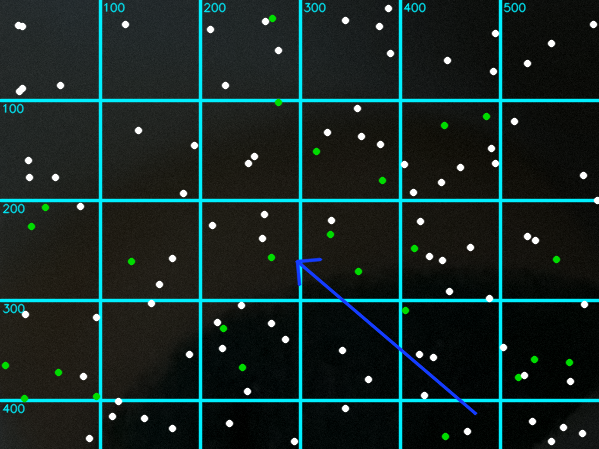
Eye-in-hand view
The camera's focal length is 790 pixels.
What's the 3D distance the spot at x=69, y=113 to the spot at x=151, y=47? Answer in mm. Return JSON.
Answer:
{"value_mm": 11}
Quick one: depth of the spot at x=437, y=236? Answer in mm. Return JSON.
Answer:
{"value_mm": 87}
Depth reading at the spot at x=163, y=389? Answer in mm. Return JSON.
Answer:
{"value_mm": 84}
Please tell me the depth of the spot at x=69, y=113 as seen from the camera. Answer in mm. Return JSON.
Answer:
{"value_mm": 79}
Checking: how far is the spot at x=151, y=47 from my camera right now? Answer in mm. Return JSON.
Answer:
{"value_mm": 77}
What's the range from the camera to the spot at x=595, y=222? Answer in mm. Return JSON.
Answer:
{"value_mm": 94}
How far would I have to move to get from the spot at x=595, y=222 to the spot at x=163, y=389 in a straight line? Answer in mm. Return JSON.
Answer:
{"value_mm": 54}
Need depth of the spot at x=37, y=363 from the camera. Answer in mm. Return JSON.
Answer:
{"value_mm": 89}
